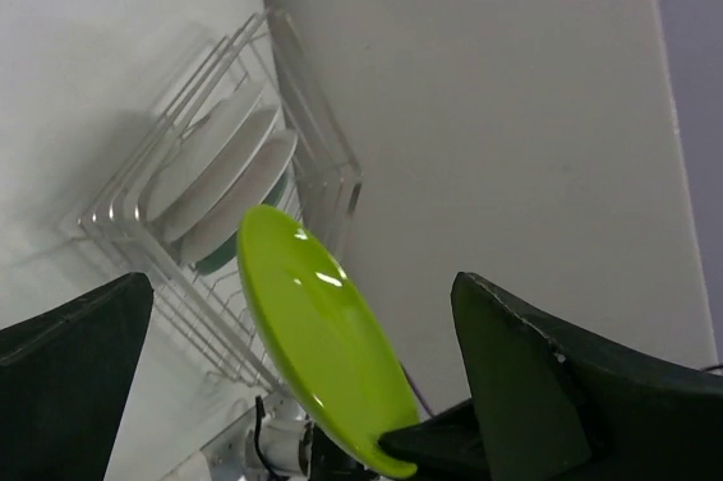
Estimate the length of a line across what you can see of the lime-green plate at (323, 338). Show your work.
Real size ≈ 14.5 cm
Edge pixels: (247, 212), (406, 476)
Size in pixels = √((406 - 247)² + (476 - 212)²) = 308 px
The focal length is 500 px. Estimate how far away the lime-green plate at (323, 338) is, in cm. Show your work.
Depth = focal length · real size / size in pixels = 500 · 14.5 / 308 = 23.5 cm
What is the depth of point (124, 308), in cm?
13.0
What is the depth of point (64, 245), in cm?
43.9
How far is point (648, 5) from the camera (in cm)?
63.6
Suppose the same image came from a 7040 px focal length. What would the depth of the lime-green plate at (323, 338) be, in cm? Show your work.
Depth = focal length · real size / size in pixels = 7040 · 14.5 / 308 = 331.4 cm
